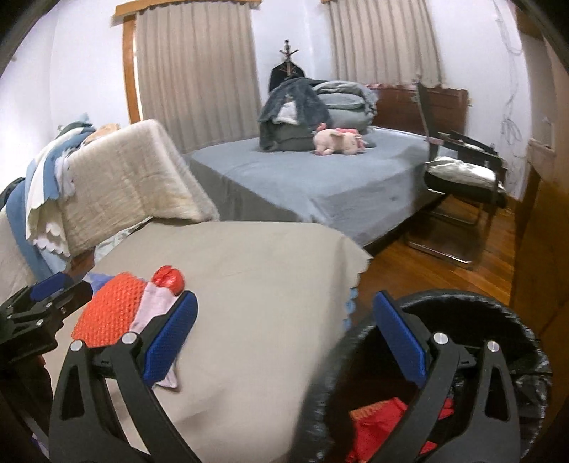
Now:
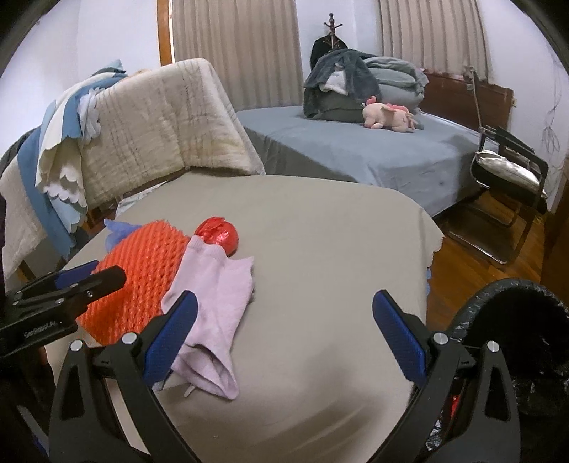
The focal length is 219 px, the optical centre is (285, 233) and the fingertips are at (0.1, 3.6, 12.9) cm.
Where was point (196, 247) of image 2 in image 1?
[150, 290]
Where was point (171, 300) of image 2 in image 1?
[136, 326]
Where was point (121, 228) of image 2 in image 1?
[100, 279]
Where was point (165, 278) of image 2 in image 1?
[131, 312]
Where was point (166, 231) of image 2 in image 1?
[130, 280]
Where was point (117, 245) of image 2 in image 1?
[98, 291]
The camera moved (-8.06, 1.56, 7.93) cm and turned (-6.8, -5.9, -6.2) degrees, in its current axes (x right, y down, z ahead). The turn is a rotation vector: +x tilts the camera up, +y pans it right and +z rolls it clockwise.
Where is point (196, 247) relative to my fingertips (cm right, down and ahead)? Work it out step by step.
Match in image 1: (150, 290)
Lens distortion: too large to triangulate
Depth ≈ 21.0 cm
Right of the camera ≈ -9.1 cm
Down from the camera ≈ 1.4 cm
From the fingertips = (right, down, depth) − fingertips = (-9.1, 1.4, 21.0) − (0.1, 3.6, 12.9) = (-9.2, -2.2, 8.1) cm
Would the fingertips close on that exact spot? no
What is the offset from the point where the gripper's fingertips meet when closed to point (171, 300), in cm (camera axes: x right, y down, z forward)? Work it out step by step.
Match in image 1: (136, 326)
Lens distortion: too large to triangulate
Depth ≈ 16.7 cm
Right of the camera ≈ -10.1 cm
Down from the camera ≈ 5.8 cm
From the fingertips = (right, down, depth) − fingertips = (-10.1, 5.8, 16.7) − (0.1, 3.6, 12.9) = (-10.2, 2.2, 3.8) cm
Would the fingertips close on that exact spot? no
